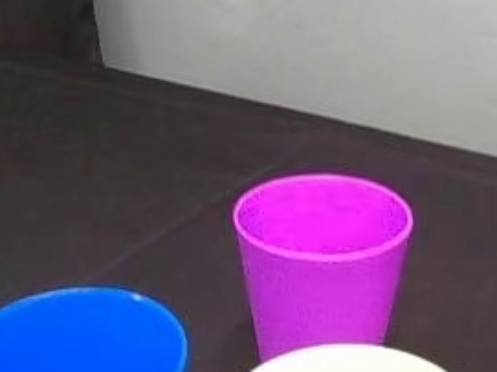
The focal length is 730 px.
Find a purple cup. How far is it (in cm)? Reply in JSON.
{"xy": [320, 237], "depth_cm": 29.7}
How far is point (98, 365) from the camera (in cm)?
22.8
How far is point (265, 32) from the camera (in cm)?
88.5
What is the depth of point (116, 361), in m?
0.227
